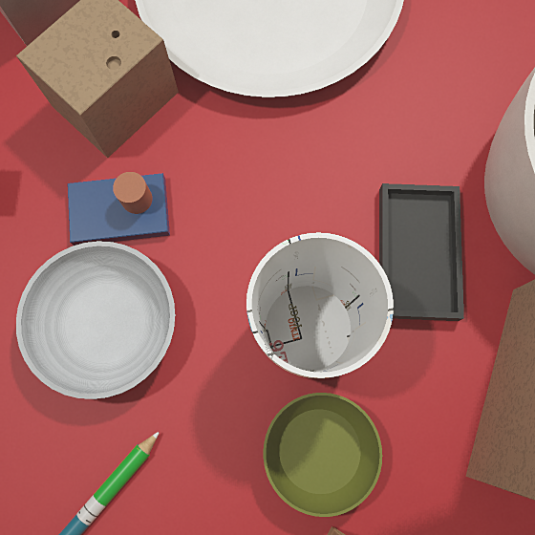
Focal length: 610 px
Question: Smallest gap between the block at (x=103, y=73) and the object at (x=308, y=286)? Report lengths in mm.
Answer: 141

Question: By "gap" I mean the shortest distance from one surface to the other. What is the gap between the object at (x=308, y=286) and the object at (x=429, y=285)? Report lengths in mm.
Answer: 16

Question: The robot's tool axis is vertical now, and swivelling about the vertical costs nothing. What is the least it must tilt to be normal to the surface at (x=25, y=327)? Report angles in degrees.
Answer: 72

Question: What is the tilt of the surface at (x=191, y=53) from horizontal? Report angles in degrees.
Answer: 30

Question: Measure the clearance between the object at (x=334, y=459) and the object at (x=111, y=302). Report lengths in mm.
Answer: 73

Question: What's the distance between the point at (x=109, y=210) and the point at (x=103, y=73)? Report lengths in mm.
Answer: 85

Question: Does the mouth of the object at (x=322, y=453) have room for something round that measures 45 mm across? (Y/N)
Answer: Y.

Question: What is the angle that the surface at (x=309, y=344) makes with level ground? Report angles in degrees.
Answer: 0

